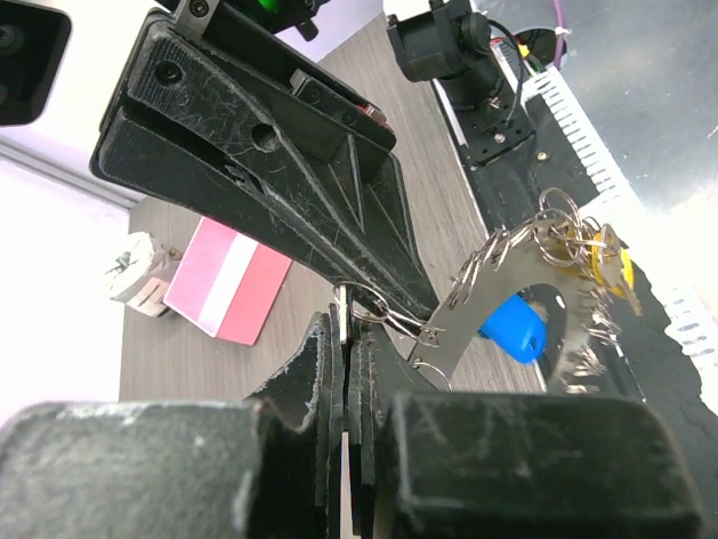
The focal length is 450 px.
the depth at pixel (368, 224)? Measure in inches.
6.1

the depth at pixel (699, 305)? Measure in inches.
14.0

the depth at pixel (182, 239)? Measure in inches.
32.5

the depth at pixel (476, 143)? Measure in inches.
20.3

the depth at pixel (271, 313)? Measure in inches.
24.9

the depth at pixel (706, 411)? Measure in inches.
13.1

